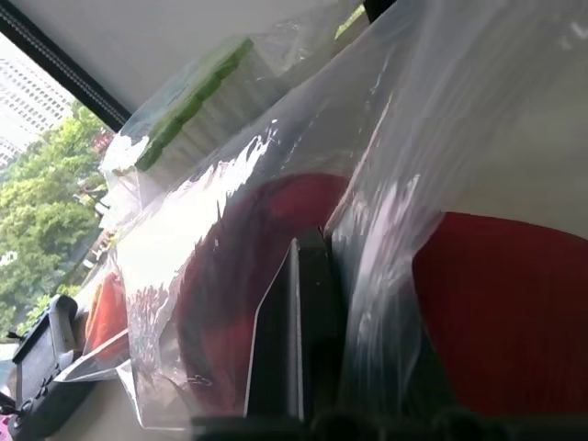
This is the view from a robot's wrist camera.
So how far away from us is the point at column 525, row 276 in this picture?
Roughly 12.9 cm.
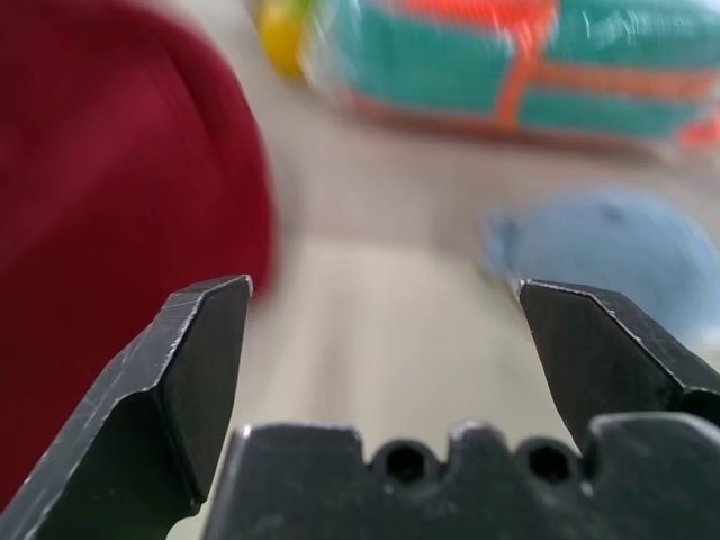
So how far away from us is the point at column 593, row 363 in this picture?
Roughly 7.6 cm.
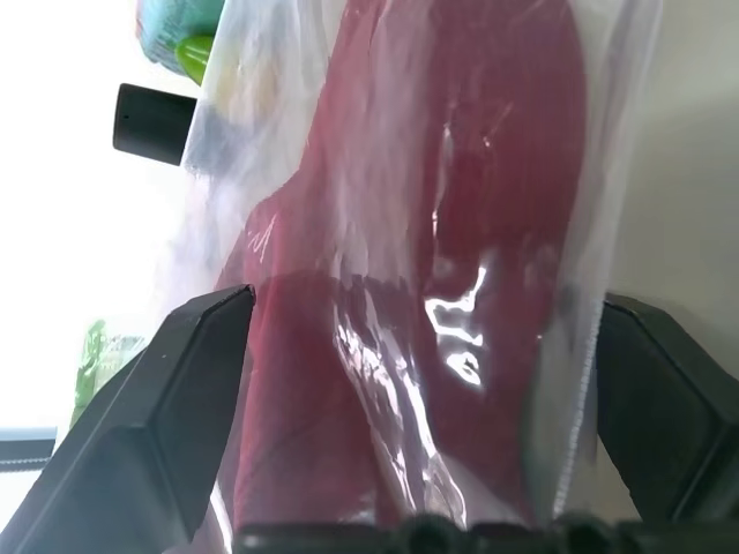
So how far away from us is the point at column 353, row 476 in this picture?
Roughly 9.3 cm.
